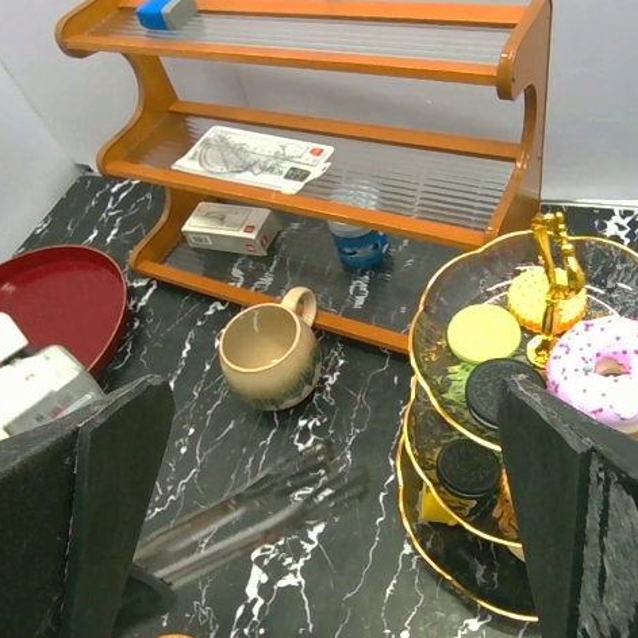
[request] Centring the pink donut at pixel (x=608, y=372) horizontally in the frame: does it need to travel right or left?
[reply] left
[request] which way from the jaws is the gold-rimmed tiered stand at pixel (x=612, y=281) in the image, right or left?
[reply] right
